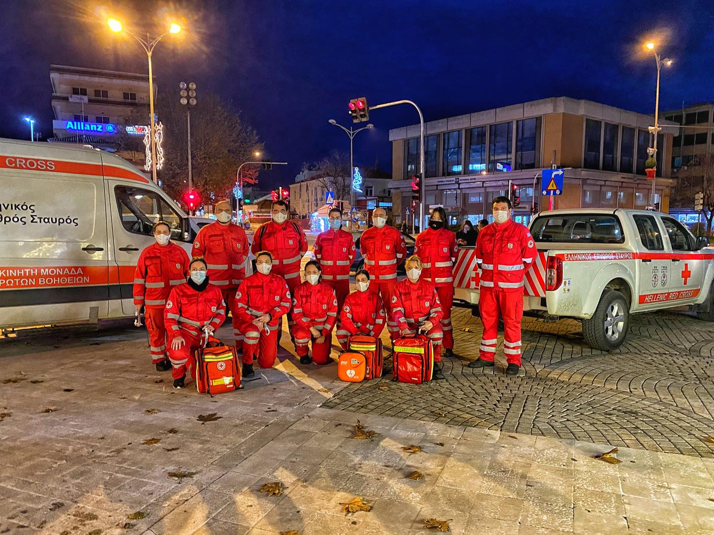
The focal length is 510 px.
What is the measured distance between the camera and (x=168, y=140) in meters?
31.9

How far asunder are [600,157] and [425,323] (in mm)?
44516

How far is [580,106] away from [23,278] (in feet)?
146

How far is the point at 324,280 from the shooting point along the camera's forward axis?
7.06 meters

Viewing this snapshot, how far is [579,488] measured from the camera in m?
3.36

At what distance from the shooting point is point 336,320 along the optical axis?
647 cm

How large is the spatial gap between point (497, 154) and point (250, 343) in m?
44.5

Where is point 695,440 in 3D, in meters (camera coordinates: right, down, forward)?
(2.74, 1.41, 4.11)

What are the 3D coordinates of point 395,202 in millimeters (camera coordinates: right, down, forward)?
(4307, -7321, 57344)

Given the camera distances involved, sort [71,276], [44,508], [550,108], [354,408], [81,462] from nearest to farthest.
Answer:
[44,508] < [81,462] < [354,408] < [71,276] < [550,108]

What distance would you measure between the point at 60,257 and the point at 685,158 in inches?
3224

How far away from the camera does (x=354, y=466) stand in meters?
3.68

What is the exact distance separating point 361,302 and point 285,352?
5.13ft

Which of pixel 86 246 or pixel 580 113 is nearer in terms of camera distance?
pixel 86 246

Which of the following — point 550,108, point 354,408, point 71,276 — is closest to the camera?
point 354,408

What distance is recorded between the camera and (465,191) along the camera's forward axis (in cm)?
4922

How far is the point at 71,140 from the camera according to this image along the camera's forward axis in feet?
193

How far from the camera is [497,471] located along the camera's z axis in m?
3.59

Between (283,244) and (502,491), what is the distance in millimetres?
4415

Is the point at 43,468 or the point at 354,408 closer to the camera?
the point at 43,468

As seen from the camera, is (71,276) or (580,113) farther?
(580,113)

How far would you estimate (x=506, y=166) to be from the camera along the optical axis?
4519 cm

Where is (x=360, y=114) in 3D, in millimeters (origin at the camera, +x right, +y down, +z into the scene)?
(142, -5842, 19313)
